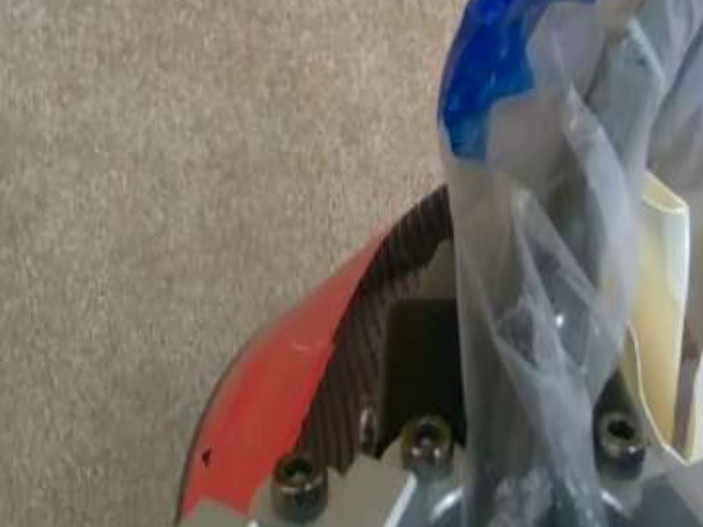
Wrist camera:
* **viewer distance to the spot at (236, 169):** 0.473 meters.
* **which farther the spot at (265, 16) or the spot at (29, 213):** The spot at (265, 16).
* **depth at the spot at (181, 299):** 0.435 meters.
